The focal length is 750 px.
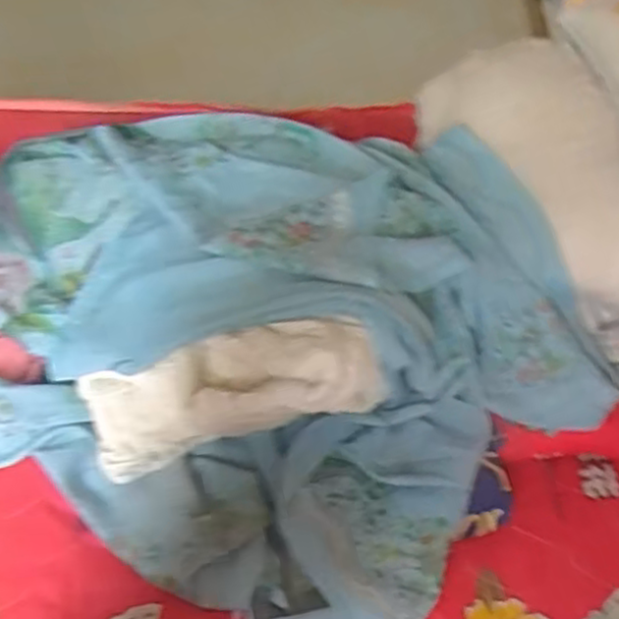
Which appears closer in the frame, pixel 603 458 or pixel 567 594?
pixel 567 594

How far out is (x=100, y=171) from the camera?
121.4cm

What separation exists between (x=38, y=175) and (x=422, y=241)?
0.62 metres

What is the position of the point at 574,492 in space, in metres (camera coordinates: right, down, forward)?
(0.387, 0.269, 1.074)

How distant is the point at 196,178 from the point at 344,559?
0.59 metres

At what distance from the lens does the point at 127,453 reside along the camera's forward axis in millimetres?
997

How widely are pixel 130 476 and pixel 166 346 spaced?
0.20 meters

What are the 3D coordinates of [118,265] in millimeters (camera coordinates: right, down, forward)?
(-273, -59, 1075)

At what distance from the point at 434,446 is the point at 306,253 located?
31.5 centimetres

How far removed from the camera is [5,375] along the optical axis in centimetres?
105.0

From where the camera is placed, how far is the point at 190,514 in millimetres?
969

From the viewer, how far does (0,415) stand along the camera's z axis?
3.394ft

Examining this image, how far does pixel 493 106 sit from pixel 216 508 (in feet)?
2.65

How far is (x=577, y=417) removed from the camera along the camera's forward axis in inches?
40.70

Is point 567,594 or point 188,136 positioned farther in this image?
point 188,136

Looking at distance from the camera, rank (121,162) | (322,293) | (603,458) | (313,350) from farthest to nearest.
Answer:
(121,162)
(603,458)
(322,293)
(313,350)

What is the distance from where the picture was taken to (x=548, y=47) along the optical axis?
4.130 feet

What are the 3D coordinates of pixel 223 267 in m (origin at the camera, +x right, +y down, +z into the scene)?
(-0.116, -0.052, 1.012)

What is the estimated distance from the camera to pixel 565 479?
1080mm

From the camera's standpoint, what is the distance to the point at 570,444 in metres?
1.06

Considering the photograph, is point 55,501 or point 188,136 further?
point 188,136

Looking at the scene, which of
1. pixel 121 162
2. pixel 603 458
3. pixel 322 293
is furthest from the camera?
pixel 121 162

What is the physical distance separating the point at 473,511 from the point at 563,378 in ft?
0.72
